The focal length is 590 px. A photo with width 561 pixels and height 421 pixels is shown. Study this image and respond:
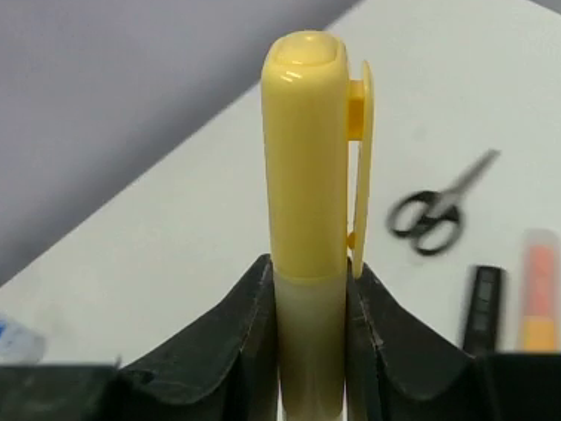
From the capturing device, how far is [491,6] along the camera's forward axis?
0.589m

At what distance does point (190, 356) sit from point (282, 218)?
0.029 meters

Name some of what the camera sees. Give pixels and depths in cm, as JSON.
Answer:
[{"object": "yellow highlighter", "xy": [313, 162], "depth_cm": 9.4}]

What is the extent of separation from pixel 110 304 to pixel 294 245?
1.590ft

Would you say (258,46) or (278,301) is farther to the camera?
(258,46)

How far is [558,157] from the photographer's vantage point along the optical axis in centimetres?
47.3

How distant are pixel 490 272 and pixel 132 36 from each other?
1.287 feet

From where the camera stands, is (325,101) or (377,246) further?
(377,246)

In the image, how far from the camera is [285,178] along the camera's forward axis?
0.317 ft

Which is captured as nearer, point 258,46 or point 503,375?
point 503,375

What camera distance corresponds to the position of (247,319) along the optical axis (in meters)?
0.100

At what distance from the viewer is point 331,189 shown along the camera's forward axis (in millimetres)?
98

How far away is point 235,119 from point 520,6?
0.317m

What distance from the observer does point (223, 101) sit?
2.210 feet

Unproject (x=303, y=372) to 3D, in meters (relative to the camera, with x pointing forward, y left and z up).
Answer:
(0.118, -0.005, -0.032)

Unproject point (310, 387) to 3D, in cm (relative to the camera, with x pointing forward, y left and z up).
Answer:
(11.9, -0.6, -3.6)

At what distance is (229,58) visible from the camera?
64.4 centimetres

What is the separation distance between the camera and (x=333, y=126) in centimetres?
9.2
